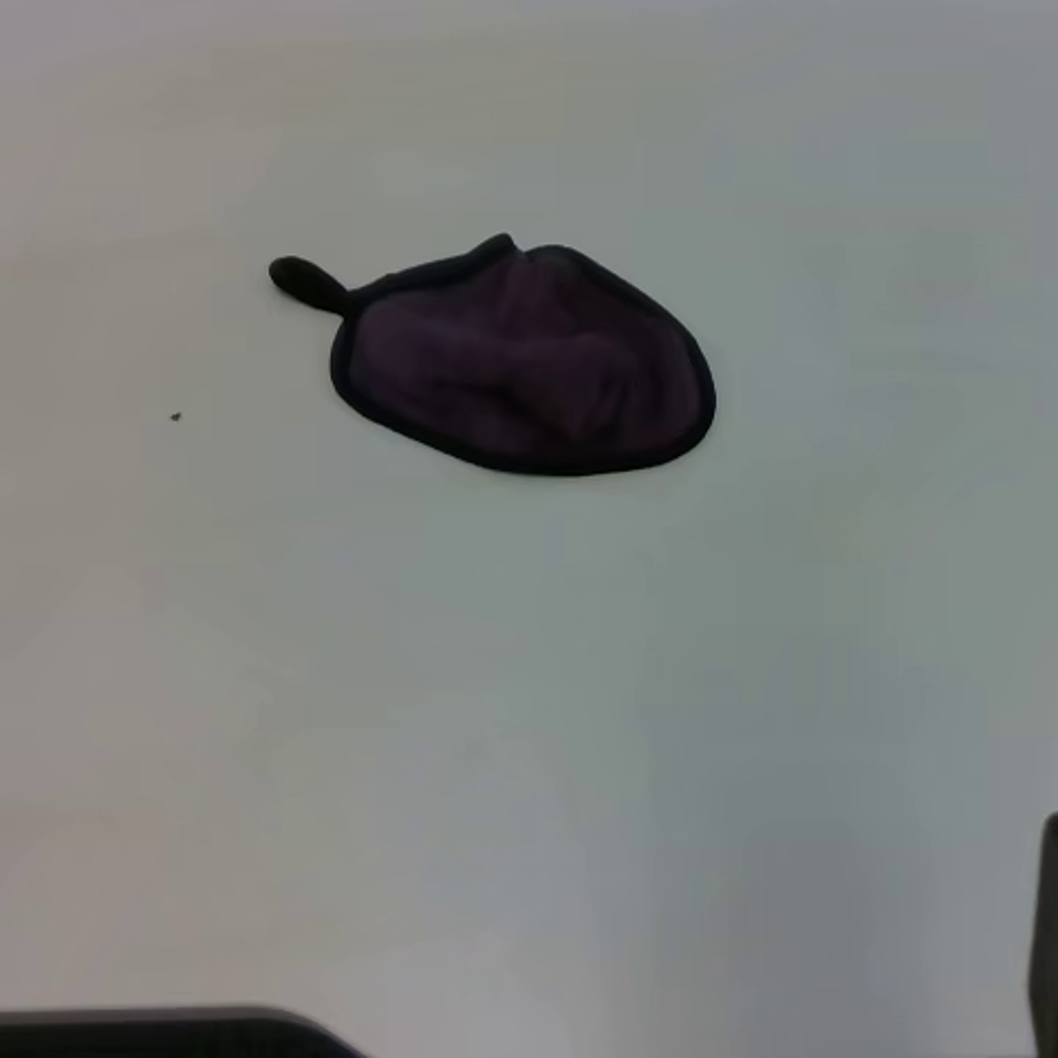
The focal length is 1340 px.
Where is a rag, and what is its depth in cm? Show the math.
Position in the image: (523, 360)
Opposite edges: (331, 354), (702, 354)
Apparent size = 702 - 331 = 371 px
Actual size ≈ 16.1 cm
Distance = focal length × actual size / apparent size = 1340 × 16.1 / 371 = 58.2 cm
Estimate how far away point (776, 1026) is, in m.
0.452
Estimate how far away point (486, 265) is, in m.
0.603
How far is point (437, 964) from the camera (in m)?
0.455
